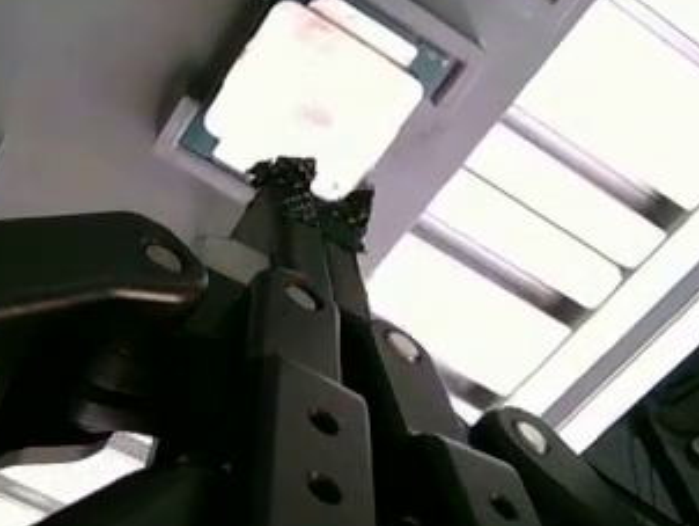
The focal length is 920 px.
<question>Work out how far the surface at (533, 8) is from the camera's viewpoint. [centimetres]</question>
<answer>approx. 23.5 cm</answer>
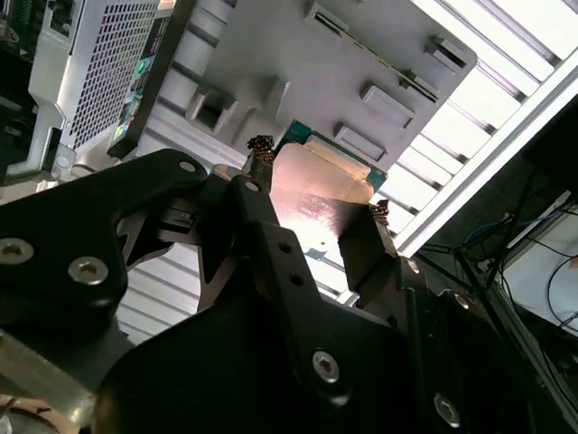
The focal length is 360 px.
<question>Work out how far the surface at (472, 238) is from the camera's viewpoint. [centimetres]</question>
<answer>approx. 137.0 cm</answer>
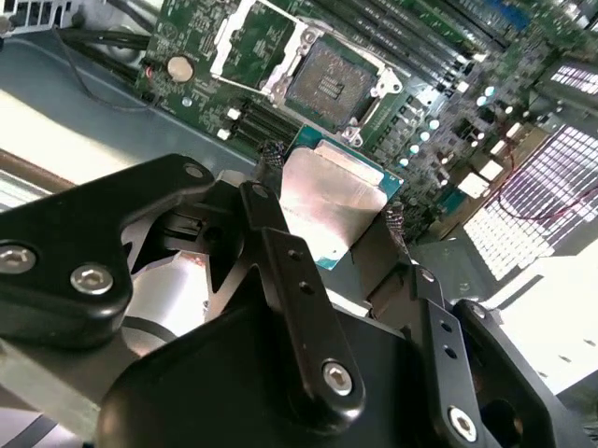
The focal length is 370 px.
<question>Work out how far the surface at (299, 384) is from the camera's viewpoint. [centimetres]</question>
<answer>approx. 6.1 cm</answer>
